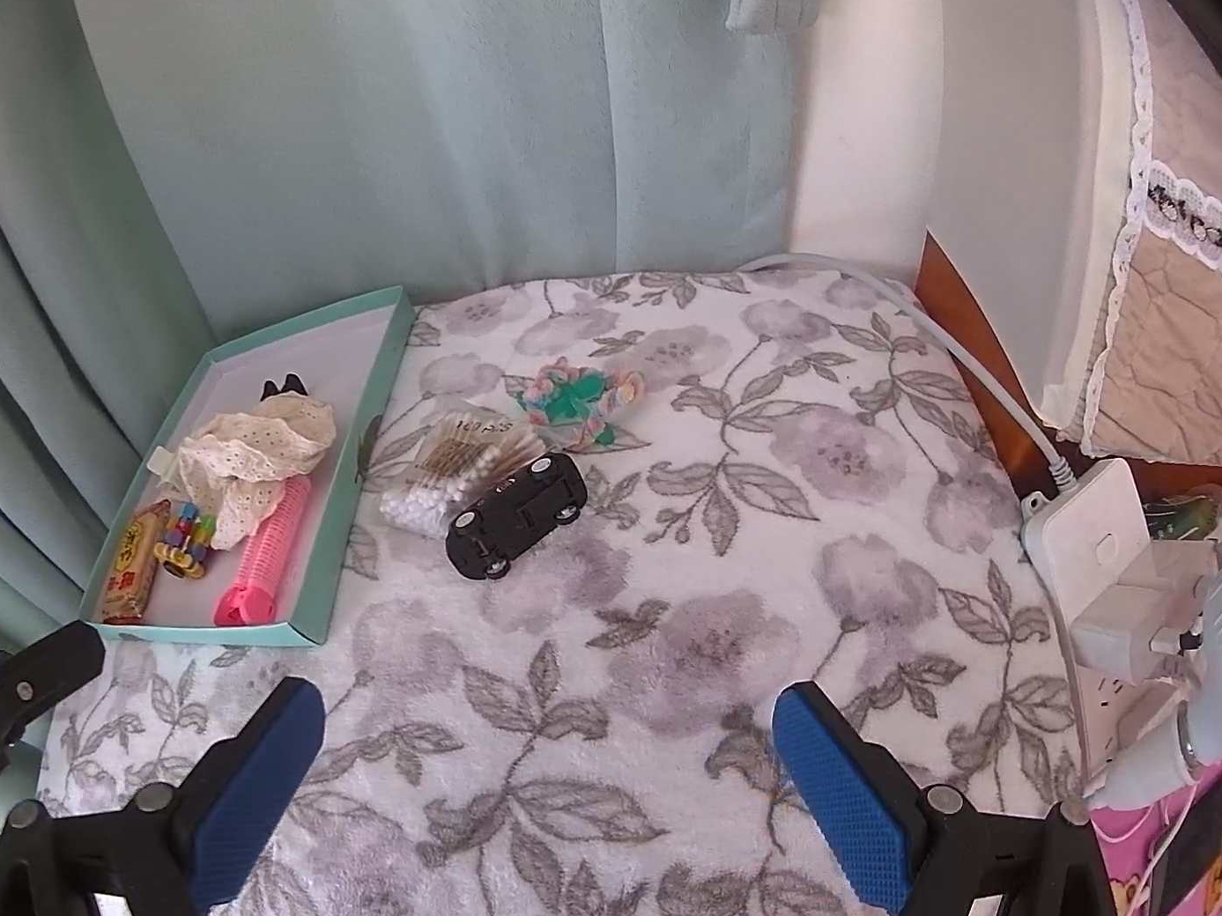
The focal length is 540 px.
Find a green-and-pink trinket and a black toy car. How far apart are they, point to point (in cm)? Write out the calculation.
Green-and-pink trinket: at (578, 397), depth ≈ 29.9 cm
Black toy car: at (516, 516), depth ≈ 25.4 cm
Offset across the image ≈ 7.5 cm
Depth offset = 29.9 − 25.4 = 4.5 cm
Total distance = √(offset across the image² + depth offset²) = √(7.5² + 4.5²) = 8.7 cm
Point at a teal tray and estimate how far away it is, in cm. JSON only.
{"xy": [322, 599], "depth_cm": 26.5}
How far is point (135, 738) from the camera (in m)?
0.250
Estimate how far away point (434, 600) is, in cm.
26.3
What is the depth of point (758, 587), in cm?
22.7
